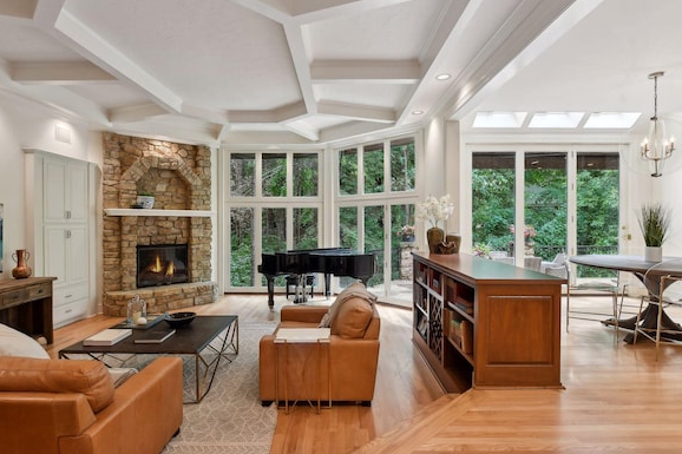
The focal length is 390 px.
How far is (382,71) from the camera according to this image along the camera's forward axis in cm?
425

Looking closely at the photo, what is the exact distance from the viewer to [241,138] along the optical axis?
7498 millimetres

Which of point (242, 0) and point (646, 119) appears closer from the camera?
point (242, 0)

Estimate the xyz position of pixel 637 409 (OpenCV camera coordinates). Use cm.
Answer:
(191, 118, 253)

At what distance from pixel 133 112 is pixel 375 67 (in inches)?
151

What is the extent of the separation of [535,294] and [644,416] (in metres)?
0.94

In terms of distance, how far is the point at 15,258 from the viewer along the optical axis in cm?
480

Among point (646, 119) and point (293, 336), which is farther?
point (646, 119)

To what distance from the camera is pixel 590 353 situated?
146 inches

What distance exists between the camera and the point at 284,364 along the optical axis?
10.1ft

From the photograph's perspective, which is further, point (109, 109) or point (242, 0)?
point (109, 109)

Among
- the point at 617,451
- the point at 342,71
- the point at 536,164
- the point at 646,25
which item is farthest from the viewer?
the point at 536,164

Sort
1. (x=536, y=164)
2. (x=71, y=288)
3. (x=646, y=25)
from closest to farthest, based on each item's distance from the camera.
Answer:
(x=646, y=25) → (x=71, y=288) → (x=536, y=164)

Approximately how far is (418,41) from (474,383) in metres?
3.01

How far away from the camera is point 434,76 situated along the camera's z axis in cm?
427

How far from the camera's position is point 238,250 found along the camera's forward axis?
7.91 meters

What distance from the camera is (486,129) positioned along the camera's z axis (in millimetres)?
6616

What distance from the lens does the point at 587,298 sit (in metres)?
6.73

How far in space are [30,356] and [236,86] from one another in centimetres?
380

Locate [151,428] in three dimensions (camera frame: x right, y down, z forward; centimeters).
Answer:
(-109, 117, 229)

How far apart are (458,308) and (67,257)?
545cm

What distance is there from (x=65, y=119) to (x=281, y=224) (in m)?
3.86

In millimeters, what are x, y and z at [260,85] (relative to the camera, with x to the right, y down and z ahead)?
(-1026, -1797, 4988)
